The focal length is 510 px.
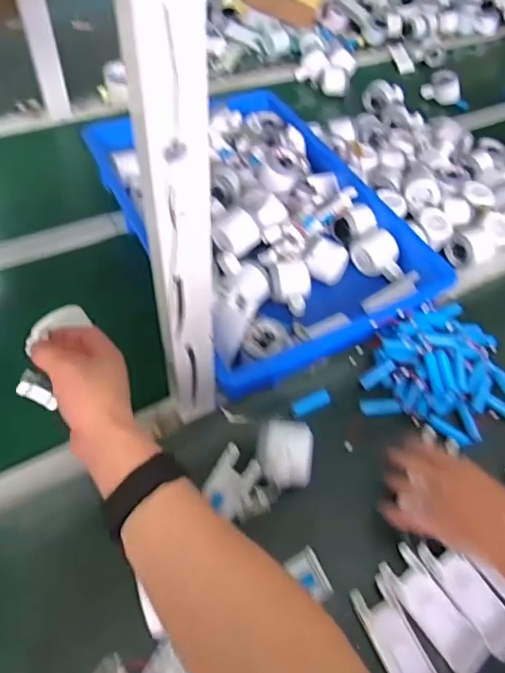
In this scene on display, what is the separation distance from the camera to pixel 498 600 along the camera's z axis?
0.542 metres

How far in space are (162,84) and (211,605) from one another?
0.334 m

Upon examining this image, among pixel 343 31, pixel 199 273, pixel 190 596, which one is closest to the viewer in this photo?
pixel 190 596

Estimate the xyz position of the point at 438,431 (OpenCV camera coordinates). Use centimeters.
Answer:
(23.2, 11.3, 64.1)

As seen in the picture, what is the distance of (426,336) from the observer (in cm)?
65.1

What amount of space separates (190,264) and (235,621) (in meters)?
0.247

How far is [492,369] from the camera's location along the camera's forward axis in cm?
66.7

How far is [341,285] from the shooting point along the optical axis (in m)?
0.764

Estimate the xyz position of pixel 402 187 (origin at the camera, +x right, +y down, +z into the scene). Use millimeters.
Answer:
(266, -263, 849)

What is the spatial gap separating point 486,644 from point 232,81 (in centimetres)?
112.5

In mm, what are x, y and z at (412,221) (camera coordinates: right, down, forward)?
(269, -192, 812)

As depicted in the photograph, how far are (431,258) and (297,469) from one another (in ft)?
1.230

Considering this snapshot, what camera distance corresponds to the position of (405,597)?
0.543m

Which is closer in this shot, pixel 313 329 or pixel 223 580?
pixel 223 580

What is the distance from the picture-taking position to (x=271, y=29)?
122.6 centimetres

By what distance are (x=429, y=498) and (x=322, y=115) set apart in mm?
972

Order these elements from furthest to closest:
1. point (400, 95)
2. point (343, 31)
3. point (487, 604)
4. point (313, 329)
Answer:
point (343, 31) > point (400, 95) > point (313, 329) > point (487, 604)

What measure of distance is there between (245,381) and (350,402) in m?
0.133

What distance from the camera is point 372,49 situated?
4.282 feet

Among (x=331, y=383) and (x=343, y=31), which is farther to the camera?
(x=343, y=31)

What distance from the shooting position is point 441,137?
0.929m

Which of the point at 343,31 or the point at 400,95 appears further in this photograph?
the point at 343,31

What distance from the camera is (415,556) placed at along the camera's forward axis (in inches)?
22.14
